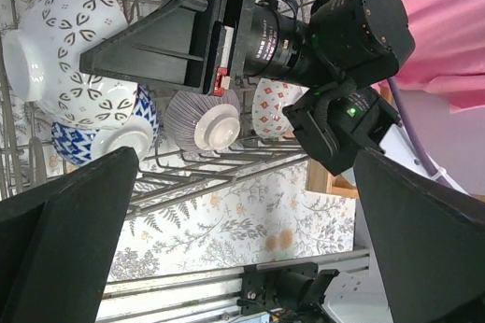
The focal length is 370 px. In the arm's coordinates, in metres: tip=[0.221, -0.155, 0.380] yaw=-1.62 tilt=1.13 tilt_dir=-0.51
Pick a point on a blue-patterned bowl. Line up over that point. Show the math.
Blue-patterned bowl: at (79, 147)
Where the gripper would land: (31, 143)
Gap right in the picture ≈ 0.022 m
Gap up in the picture ≈ -0.003 m
Picture right, in the arm's axes = (cos(yaw), sin(yaw)) = (cos(-1.62), sin(-1.62)) = (-0.049, -0.999)
Picture up, in the arm's axes = (-sin(yaw), cos(yaw)) = (0.999, -0.049)
Move = gap right * picture right + gap up * picture up = 0.022 * (-0.049, -0.999) + (-0.003) * (0.999, -0.049) = (-0.004, -0.022) m
Goal = tip + move = (0.221, -0.155) + (-0.004, -0.022) = (0.217, -0.177) m
Distance to move = sqrt((-0.004)^2 + (-0.022)^2) = 0.022 m
Lined up to begin with (within 0.02 m)? 0.022 >= 0.02, so no
